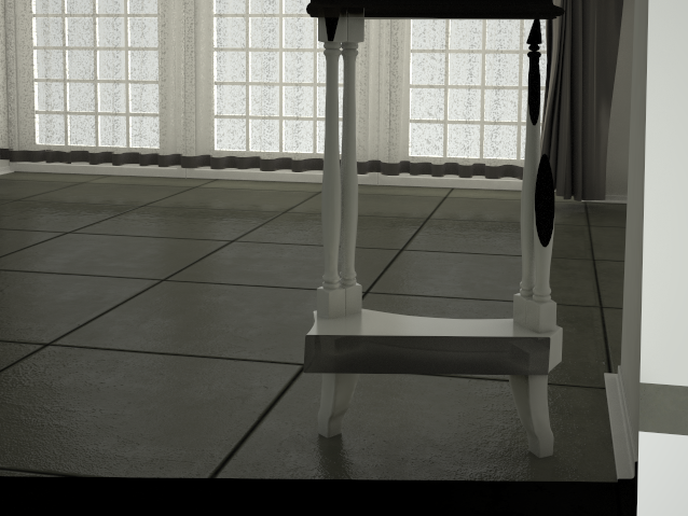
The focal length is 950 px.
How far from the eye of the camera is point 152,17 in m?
4.44

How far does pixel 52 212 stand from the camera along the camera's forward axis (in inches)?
150

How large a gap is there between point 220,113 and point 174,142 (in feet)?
1.04

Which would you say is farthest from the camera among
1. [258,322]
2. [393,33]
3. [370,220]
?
[393,33]

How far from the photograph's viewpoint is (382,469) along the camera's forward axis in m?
1.52

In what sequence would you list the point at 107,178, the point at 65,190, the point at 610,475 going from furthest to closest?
the point at 107,178 > the point at 65,190 > the point at 610,475

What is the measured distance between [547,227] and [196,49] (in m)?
3.18

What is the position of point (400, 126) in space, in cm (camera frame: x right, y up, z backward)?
(25, 59, -423)

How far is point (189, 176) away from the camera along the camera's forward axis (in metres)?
4.86

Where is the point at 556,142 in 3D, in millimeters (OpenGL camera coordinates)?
(875, 472, -3870)

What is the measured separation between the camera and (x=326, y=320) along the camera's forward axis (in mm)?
1561

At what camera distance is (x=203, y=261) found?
2964 mm

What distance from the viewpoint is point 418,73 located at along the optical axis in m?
4.17

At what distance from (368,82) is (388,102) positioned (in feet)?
0.44

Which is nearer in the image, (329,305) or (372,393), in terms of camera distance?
(329,305)

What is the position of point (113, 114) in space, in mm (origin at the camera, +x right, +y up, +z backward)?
(-1097, 682, -4510)

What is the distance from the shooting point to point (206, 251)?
3107 mm

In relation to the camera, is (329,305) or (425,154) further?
(425,154)

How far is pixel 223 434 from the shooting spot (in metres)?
1.65

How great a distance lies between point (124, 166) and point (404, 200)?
1611 mm

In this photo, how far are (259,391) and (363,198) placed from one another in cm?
245

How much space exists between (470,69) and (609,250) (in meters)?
1.27

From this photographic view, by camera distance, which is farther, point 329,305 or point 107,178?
point 107,178
